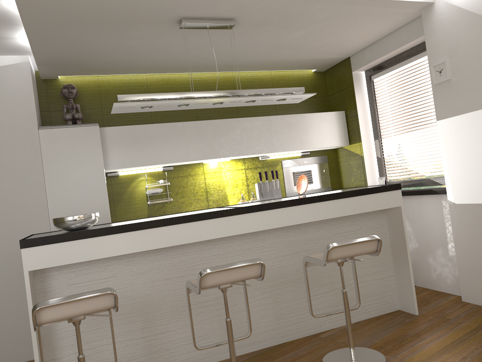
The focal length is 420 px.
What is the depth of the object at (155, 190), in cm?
457.6
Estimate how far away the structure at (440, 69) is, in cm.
368.0
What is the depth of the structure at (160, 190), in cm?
462.4
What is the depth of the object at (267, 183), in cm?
498.2
